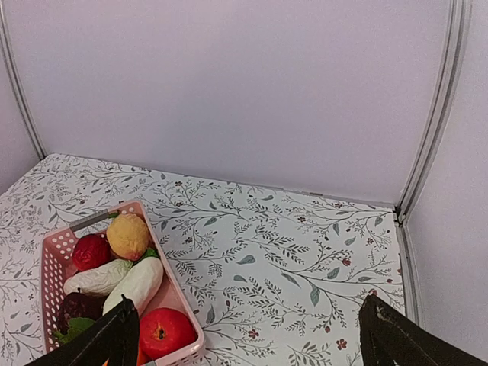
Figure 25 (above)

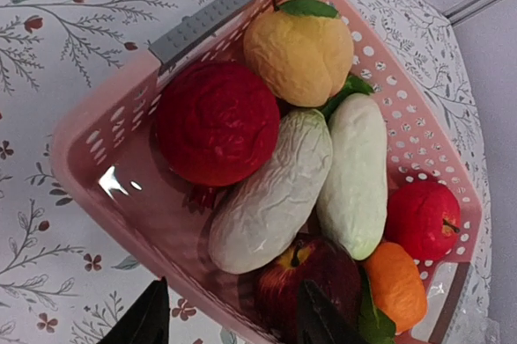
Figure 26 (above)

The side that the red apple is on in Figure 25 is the left.
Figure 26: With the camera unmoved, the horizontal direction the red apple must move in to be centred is left.
